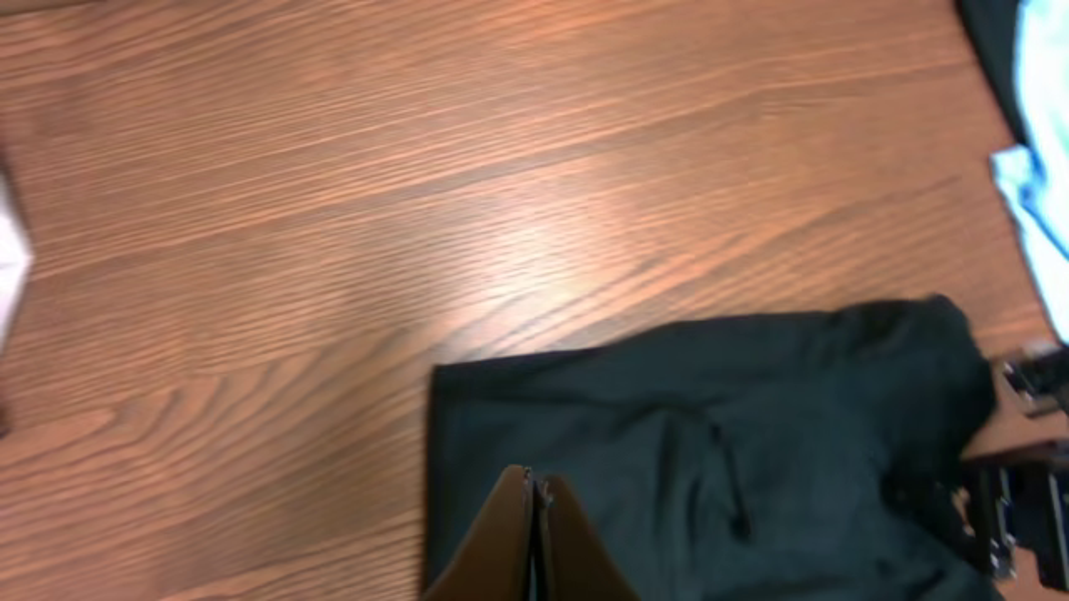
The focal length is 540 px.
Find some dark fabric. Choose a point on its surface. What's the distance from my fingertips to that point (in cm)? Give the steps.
Where the fingertips would meet: pixel (531, 494), depth ≈ 9.5 cm
Dark fabric: pixel (737, 431), depth ≈ 38.4 cm
Forward = object depth - fingertip depth = 38.4 - 9.5 = 28.9 cm
Right of the fingertips ≈ 14.3 cm
Down from the fingertips ≈ 5.8 cm
Total distance = √(forward² + right² + down²) = √(28.9² + 14.3² + 5.8²) = 32.8 cm
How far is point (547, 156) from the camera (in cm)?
38.3
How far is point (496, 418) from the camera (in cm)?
36.5
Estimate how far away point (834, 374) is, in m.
0.401
